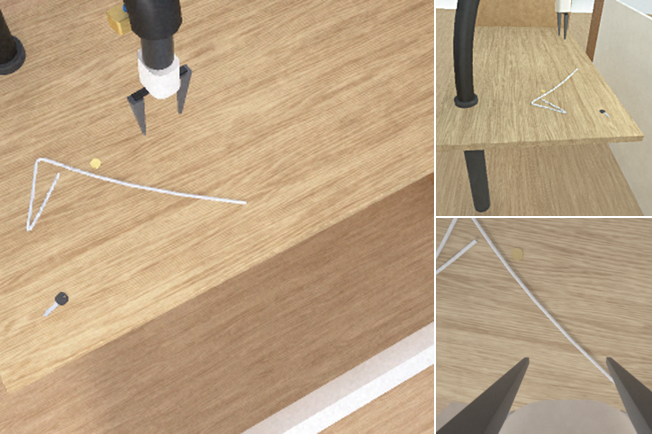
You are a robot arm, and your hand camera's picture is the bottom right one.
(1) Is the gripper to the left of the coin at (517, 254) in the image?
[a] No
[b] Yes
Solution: [a]
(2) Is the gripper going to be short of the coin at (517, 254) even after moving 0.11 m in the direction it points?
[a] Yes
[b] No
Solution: [a]
